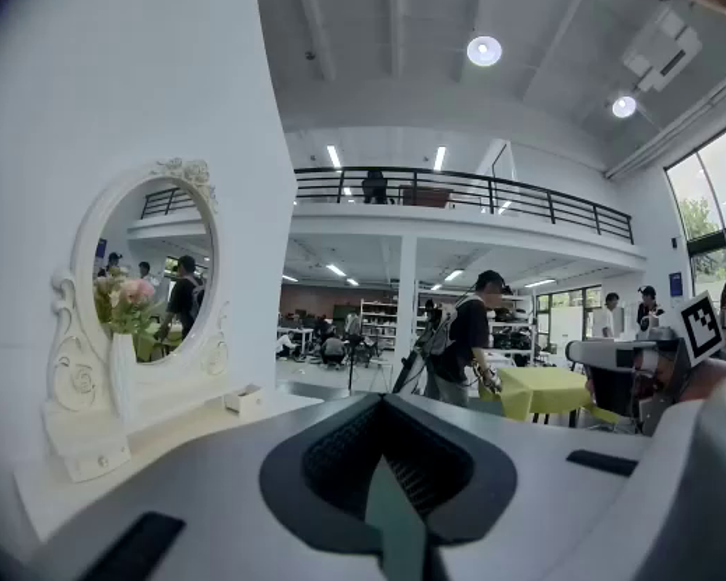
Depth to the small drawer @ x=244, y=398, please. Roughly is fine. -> Approximately 68 centimetres.
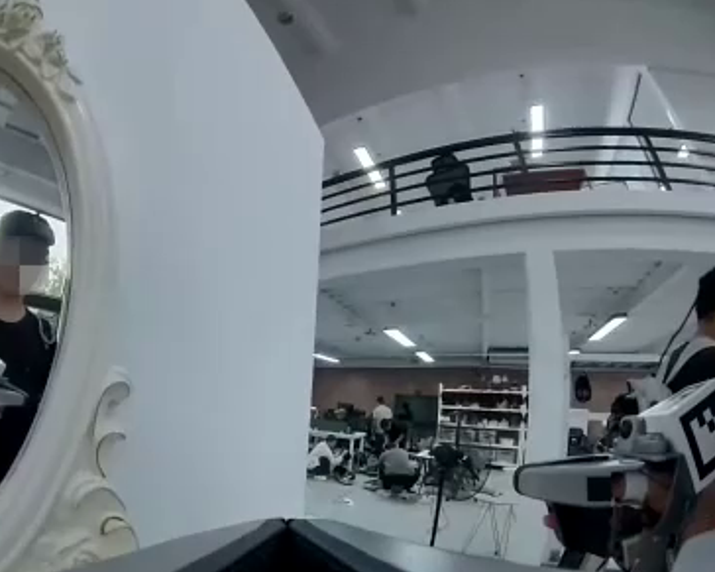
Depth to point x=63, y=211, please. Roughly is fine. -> Approximately 25 centimetres.
